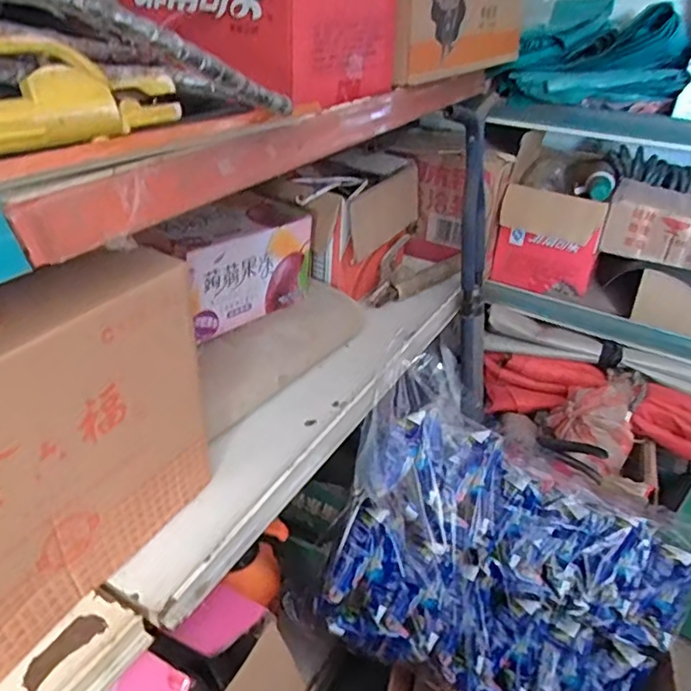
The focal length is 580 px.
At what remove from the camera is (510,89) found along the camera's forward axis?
3.589 feet

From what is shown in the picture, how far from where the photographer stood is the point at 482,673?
0.82 meters

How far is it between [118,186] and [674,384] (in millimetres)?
1102

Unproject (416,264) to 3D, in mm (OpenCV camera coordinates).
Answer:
(158, -182, 1288)

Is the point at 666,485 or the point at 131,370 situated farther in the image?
the point at 666,485

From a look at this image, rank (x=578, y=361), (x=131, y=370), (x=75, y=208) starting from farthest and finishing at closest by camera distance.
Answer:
(x=578, y=361) > (x=131, y=370) > (x=75, y=208)

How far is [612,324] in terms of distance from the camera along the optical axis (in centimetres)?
120.7

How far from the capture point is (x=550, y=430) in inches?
42.90

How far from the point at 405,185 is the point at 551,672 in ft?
2.81

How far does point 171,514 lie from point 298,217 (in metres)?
0.46

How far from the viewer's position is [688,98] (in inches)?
42.53

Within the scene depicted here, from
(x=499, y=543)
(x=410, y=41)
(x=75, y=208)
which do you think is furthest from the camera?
(x=499, y=543)

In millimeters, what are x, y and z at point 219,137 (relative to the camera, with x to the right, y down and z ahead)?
(-108, -178, 496)

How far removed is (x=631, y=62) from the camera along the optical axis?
3.400ft

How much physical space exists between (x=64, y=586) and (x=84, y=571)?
0.81 inches

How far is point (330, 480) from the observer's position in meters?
0.95

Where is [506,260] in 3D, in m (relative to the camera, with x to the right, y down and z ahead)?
(0.359, -0.190, 1.283)

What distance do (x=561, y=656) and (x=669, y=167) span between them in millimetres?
1003

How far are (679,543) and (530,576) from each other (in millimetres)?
232

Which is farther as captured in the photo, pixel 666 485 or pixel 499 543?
pixel 666 485

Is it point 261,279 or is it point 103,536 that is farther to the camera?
point 261,279

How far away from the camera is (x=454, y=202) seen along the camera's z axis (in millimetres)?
1220

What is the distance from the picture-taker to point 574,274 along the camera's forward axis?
123.8 cm
